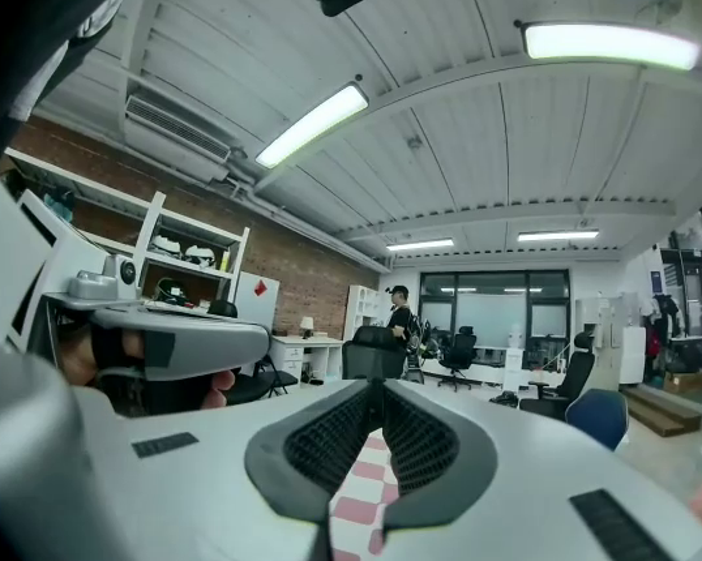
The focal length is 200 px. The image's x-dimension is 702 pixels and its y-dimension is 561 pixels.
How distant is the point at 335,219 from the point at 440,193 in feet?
6.381

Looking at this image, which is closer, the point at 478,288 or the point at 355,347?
the point at 355,347

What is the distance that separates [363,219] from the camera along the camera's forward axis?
3484mm

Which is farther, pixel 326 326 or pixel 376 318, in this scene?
pixel 376 318

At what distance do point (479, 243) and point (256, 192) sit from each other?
4099 mm

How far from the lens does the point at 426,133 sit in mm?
1540

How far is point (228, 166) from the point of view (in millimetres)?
2066

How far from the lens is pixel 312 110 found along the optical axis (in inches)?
45.38

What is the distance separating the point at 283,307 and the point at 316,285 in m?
0.819

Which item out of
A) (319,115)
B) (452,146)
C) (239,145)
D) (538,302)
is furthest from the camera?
(538,302)

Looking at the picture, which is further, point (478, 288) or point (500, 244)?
point (478, 288)

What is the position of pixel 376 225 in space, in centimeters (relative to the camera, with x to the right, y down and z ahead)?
(45.8, -103.1, 355.6)

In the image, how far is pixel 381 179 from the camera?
7.701 ft

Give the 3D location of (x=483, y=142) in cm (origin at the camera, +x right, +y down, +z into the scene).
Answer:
(123.3, -135.2, 142.0)

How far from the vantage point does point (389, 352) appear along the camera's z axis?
1504 mm

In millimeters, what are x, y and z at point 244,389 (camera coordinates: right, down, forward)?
(-951, 939, 1521)

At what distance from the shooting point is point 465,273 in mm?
4384

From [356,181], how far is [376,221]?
108.0 centimetres

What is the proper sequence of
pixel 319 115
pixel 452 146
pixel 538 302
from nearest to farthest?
pixel 319 115, pixel 452 146, pixel 538 302

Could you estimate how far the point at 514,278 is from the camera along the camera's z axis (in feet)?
11.776

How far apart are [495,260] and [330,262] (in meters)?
3.695

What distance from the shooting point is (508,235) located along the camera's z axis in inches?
114.02

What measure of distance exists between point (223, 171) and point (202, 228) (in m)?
0.758
